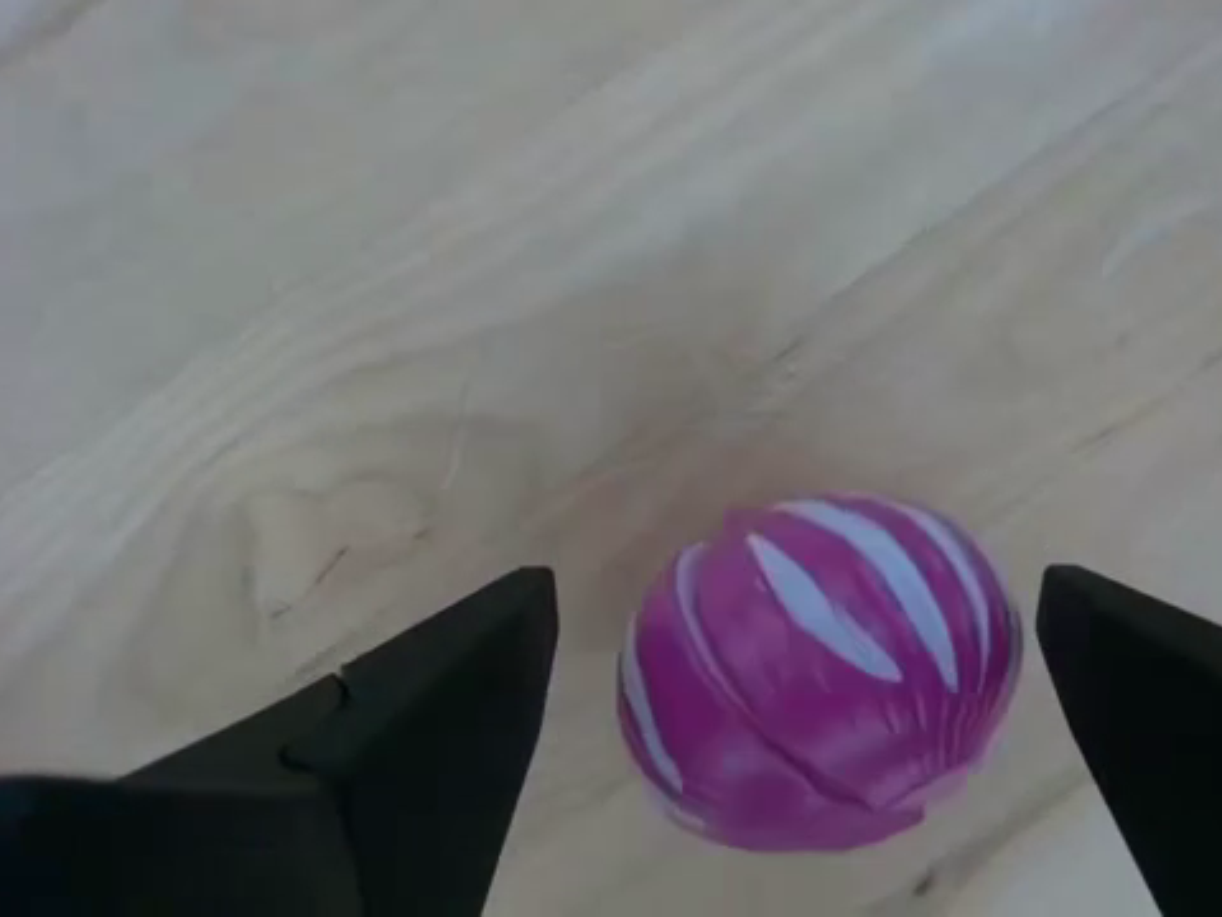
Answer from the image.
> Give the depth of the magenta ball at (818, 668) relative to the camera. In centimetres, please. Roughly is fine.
About 9 centimetres
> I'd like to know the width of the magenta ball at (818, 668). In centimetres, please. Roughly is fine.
About 5 centimetres
